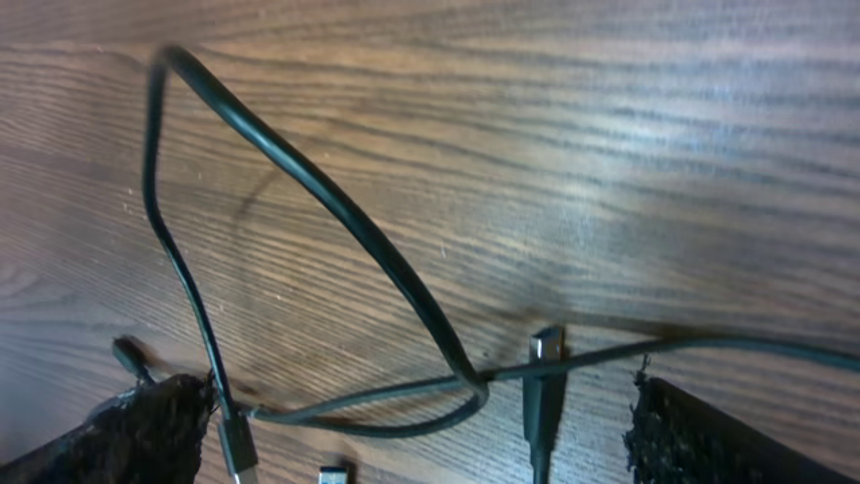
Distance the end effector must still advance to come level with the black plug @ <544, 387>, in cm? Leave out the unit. 3.8
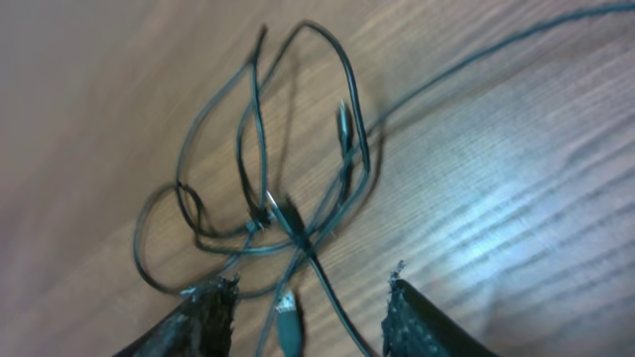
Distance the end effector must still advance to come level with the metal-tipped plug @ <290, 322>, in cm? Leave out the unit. 8.1
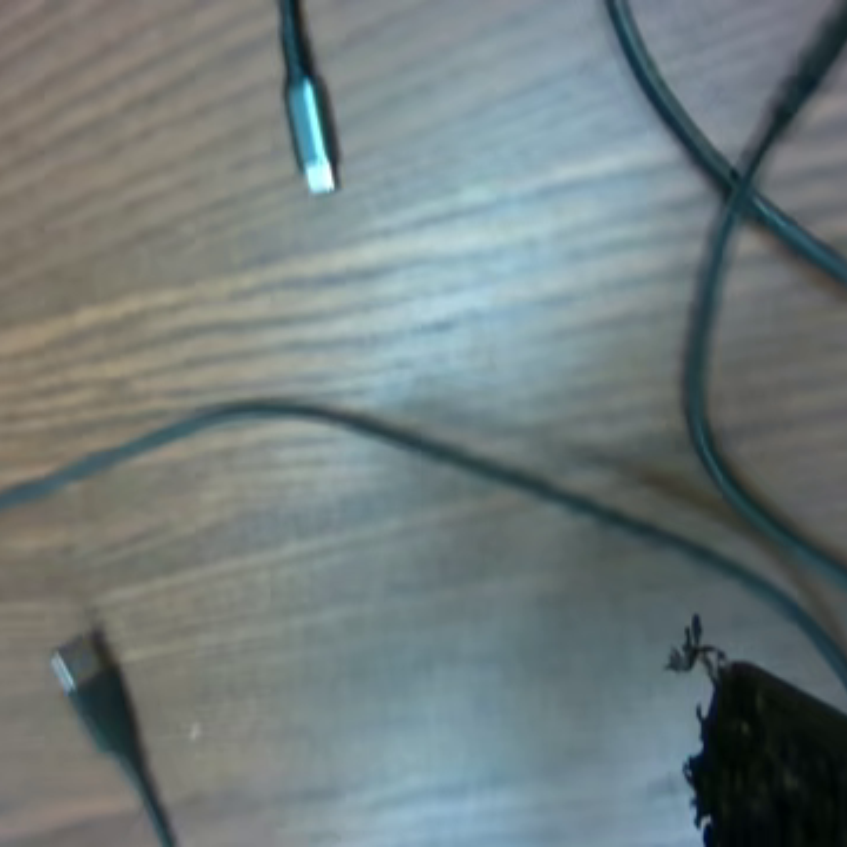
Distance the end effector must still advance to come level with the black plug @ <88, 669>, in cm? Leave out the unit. 12.5
